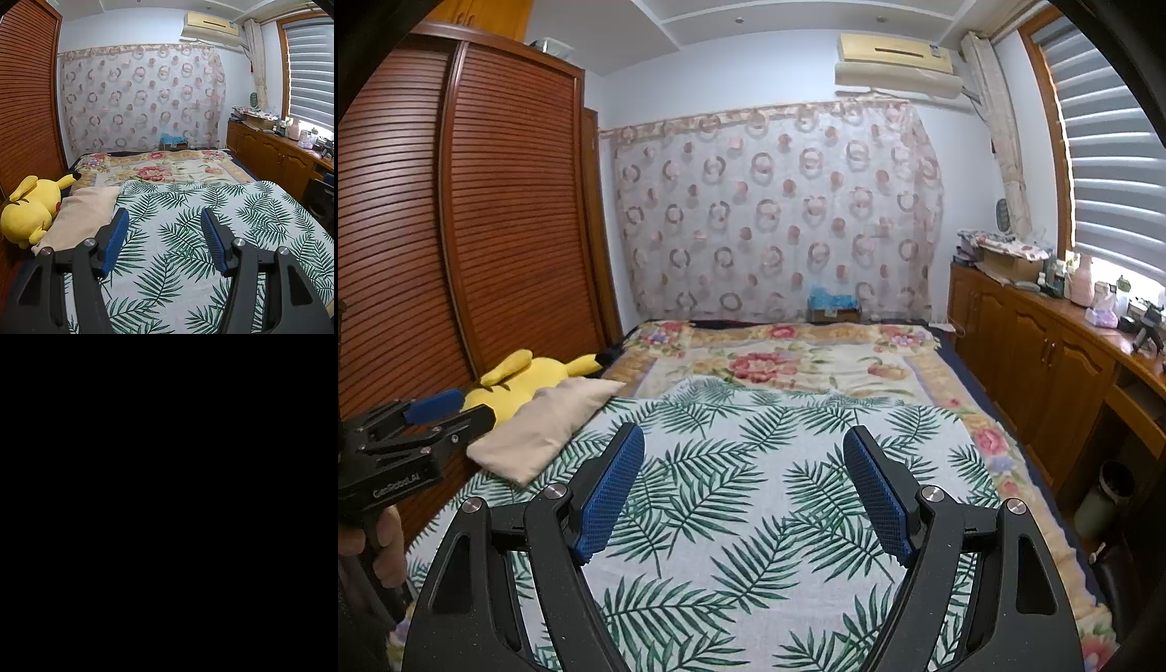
(1) What's the straight distance from the spot at pixel column 756, row 84 over to the leaf-print sheet at column 752, row 491? Round it.
Solution: 7 ft
(2) how much further back is the spot at pixel column 768, row 258 compared to the leaf-print sheet at column 752, row 491
Round it.
Solution: 6 ft
(3) Given the spot at pixel column 713, row 306 and the spot at pixel column 835, row 408, return the one farther from the camera.
Solution: the spot at pixel column 713, row 306
(4) Between the spot at pixel column 995, row 231 and the spot at pixel column 614, row 378, which is at greater depth?
Solution: the spot at pixel column 995, row 231
(5) The spot at pixel column 614, row 378 and the spot at pixel column 835, row 408: distance? Round it.
Solution: 3 ft
(6) Can you estimate how far the spot at pixel column 768, row 258 is from the spot at pixel column 995, row 231? Round it.
Solution: 6 ft
